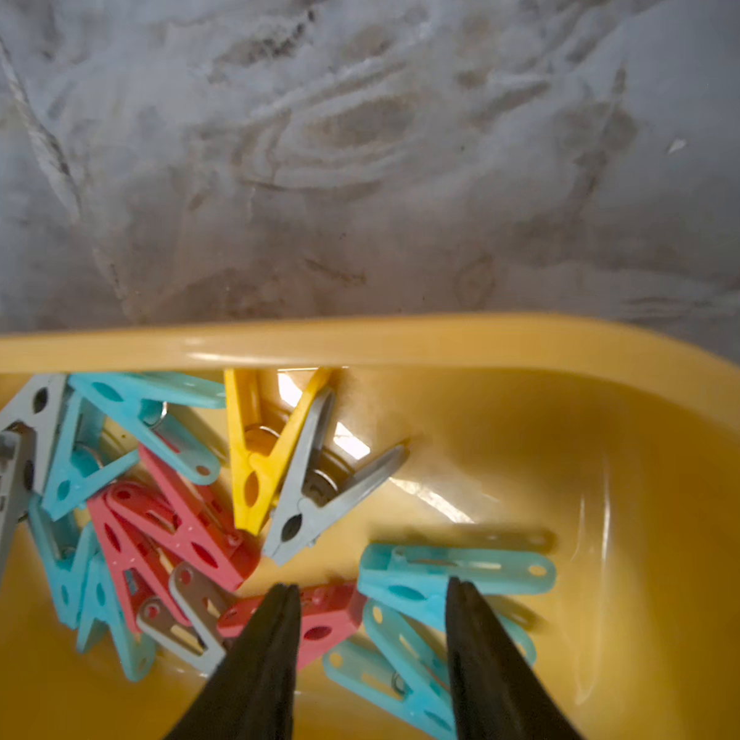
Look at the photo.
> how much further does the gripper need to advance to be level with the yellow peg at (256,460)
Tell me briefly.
0.037 m from the fingertips.
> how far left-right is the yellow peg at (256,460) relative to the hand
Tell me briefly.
Close to 0.037 m left.
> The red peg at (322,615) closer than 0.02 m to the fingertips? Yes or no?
no
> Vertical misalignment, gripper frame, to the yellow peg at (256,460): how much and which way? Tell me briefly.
Approximately 0.009 m up.
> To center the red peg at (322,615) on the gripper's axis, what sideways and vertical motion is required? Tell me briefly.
Move the gripper 0.018 m left and 0.039 m down.
